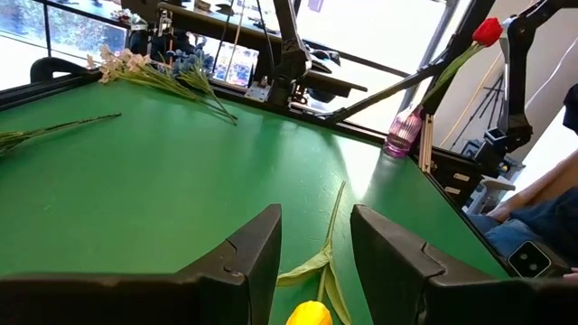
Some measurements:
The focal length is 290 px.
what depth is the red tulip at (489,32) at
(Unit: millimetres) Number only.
576

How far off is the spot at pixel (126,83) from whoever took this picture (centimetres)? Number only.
62.2

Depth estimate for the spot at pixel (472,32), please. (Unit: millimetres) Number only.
635

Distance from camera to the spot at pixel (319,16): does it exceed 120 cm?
Yep

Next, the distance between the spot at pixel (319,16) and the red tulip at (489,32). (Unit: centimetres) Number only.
246.2

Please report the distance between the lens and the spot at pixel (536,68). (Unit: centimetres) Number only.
280.8

